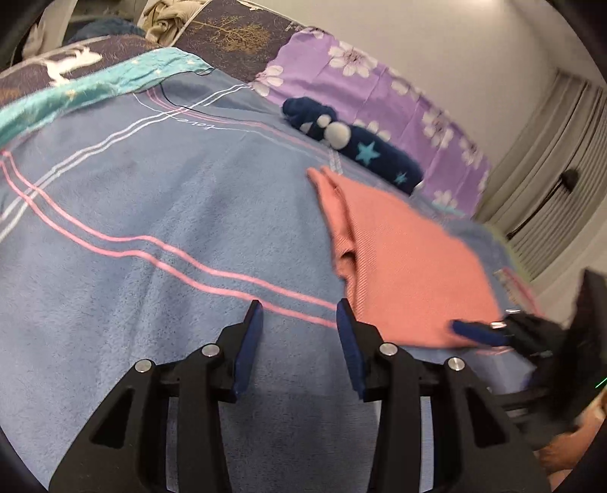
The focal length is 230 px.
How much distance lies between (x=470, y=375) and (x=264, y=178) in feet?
0.821

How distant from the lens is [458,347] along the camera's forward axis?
203 mm

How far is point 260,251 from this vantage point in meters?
0.171

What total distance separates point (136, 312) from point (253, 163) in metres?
0.219

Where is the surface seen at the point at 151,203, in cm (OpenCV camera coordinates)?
(-11.9, -3.5, 15.8)

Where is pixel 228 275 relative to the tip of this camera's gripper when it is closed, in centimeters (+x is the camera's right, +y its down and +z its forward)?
(-4.6, -1.7, 1.4)

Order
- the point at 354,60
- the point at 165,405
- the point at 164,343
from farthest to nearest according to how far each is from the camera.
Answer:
1. the point at 354,60
2. the point at 164,343
3. the point at 165,405

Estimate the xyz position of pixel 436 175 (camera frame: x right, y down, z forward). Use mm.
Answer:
(747, -396, 1091)

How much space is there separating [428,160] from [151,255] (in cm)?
130.4

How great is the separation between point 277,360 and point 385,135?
1139 millimetres

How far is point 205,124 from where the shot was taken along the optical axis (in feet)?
1.068

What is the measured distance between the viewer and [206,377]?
6.3 cm

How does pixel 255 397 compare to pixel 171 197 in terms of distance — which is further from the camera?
pixel 171 197

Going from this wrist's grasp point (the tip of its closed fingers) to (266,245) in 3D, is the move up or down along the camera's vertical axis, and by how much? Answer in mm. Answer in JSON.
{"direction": "up", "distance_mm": 36}

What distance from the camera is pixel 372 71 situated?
0.880 m

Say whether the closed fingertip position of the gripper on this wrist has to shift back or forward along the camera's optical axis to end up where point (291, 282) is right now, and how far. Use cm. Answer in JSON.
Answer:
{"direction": "forward", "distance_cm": 3.4}

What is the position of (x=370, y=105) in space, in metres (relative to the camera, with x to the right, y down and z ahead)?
(0.334, -0.677, 0.932)

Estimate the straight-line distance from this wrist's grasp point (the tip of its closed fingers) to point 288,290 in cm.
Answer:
2.9

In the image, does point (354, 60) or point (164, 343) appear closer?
point (164, 343)

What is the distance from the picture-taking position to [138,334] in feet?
0.297

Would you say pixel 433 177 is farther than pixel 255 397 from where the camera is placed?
Yes

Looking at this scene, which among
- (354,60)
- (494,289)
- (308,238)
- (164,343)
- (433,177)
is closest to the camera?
(164,343)

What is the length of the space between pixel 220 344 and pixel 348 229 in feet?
0.576

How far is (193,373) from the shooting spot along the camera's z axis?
0.064 meters

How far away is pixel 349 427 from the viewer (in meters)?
0.104

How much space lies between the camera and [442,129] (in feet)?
3.340

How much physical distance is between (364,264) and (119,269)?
18.6 centimetres
